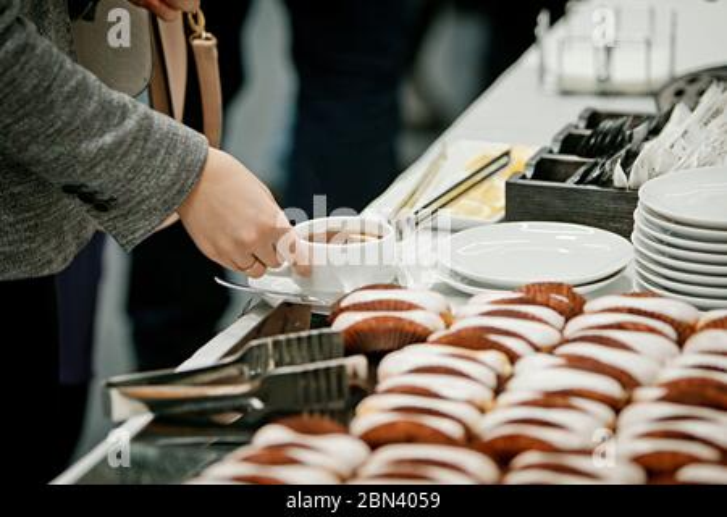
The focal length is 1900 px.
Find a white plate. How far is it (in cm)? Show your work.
Pixel: (535, 254)
Opposite edges: (440, 254), (632, 252)
Apparent span = √((632 − 440)² + (254 − 252)²) = 192 px
Actual span ≈ 17.8 cm
Distance = focal length × actual span / apparent span = 1900 × 17.8 / 192 = 176.1 cm
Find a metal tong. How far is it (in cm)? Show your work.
Pixel: (247, 382)
Opposite edges: (109, 404), (364, 365)
Apparent span = √((364 − 109)² + (404 − 365)²) = 258 px
Actual span ≈ 18.8 cm
Distance = focal length × actual span / apparent span = 1900 × 18.8 / 258 = 138.4 cm
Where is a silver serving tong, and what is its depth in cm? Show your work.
Pixel: (222, 372)
Opposite edges: (107, 403), (341, 340)
Apparent span = √((341 − 107)² + (403 − 340)²) = 242 px
Actual span ≈ 17.8 cm
Distance = focal length × actual span / apparent span = 1900 × 17.8 / 242 = 139.8 cm
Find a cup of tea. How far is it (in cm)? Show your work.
Pixel: (344, 254)
Opposite edges: (268, 272), (395, 244)
Apparent span = √((395 − 268)² + (272 − 244)²) = 130 px
Actual span ≈ 11.4 cm
Distance = focal length × actual span / apparent span = 1900 × 11.4 / 130 = 166.6 cm
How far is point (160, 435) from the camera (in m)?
1.384
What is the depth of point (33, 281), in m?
1.710
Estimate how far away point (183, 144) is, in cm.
154.2
